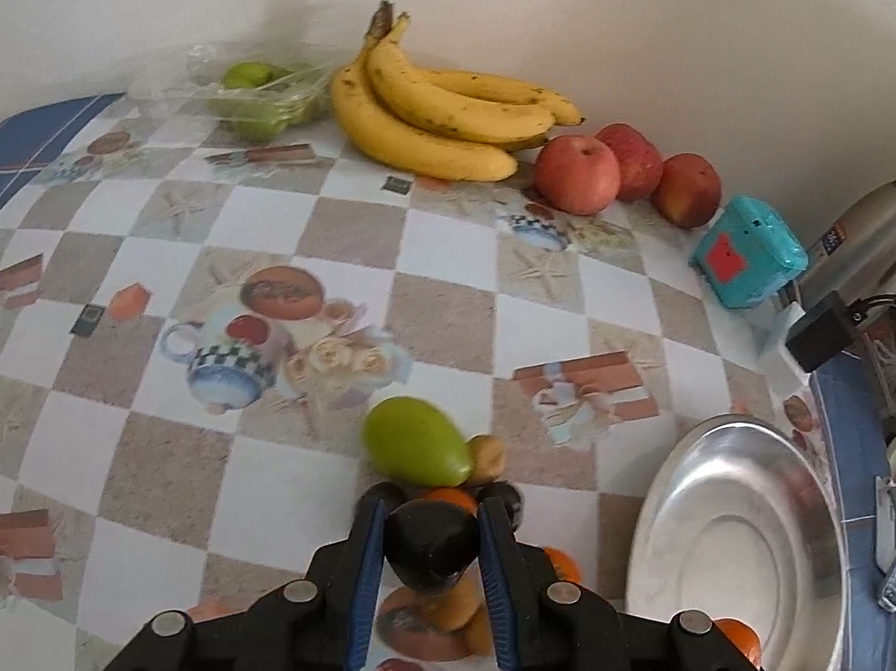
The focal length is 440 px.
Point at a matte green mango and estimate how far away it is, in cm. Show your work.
Position in the image: (415, 440)
Endpoints: (362, 430), (470, 453)
Span in pixels = √((470 - 362)² + (453 - 430)²) = 110 px
Physical span ≈ 5.0 cm
Distance = focal length · physical span / span in pixels = 440 · 5.0 / 110 = 20.0 cm
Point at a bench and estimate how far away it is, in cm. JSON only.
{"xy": [246, 491], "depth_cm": 19.9}
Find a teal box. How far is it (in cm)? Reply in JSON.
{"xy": [750, 252], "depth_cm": 28.6}
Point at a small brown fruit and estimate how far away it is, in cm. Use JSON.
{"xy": [488, 454], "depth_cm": 20.8}
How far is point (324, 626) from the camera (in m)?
0.07
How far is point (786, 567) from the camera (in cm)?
22.7
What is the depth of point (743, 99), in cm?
30.3
